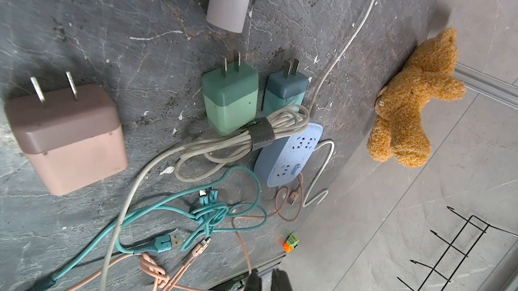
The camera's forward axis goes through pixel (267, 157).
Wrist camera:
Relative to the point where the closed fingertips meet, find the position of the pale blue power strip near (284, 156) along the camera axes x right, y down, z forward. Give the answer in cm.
2.1, -4.4, 20.9
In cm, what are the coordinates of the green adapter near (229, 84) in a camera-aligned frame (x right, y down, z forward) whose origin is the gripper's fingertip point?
-2.9, -9.7, 8.5
